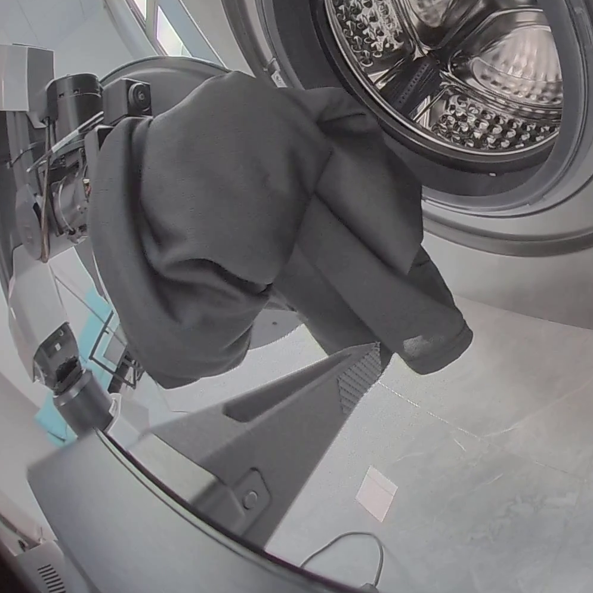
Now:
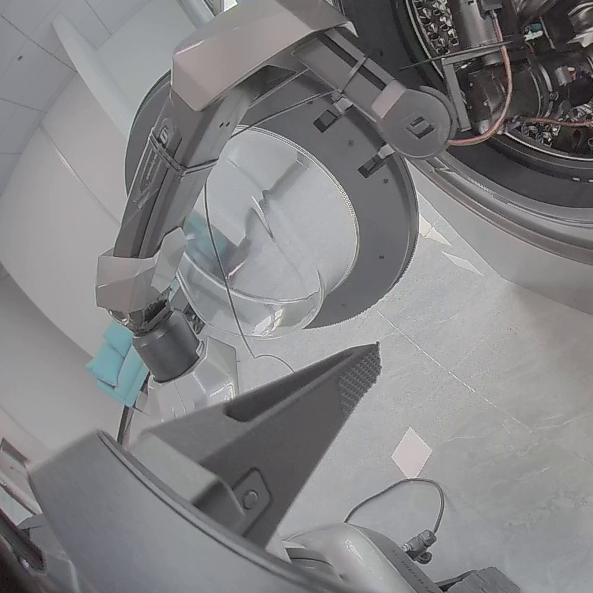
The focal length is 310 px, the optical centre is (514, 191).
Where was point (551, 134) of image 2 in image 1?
[468, 134]
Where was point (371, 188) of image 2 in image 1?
hidden
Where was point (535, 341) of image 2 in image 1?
[475, 348]
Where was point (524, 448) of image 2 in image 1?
[475, 458]
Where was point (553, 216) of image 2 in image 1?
[469, 208]
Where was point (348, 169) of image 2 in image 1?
hidden
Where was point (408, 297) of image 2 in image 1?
hidden
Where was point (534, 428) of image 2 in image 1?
[482, 436]
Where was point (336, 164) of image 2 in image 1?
hidden
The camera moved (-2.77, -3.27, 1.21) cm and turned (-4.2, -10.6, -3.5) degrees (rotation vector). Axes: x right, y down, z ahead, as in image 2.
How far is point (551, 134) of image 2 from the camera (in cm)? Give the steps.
Match in image 1: (468, 134)
Lens distortion: small
Corrected for the turn = (468, 134) rotated by (4.2, 10.6, 3.5) degrees = (530, 110)
Parallax in y = 110 - 134 = -24 px
Pixels from centre = 110 - 191 = -81 px
Depth = (focal length · move down - pixels from centre · move ahead) / parallax = (310 · (-3.27) - (-81) · 1.21) / (-24) = (-1013.7 - (-98.01)) / (-24) = -915.69 / (-24) = 38.2 cm
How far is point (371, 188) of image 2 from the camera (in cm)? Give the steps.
Match in image 1: hidden, so can't triangulate
Depth ≈ 37.2 cm
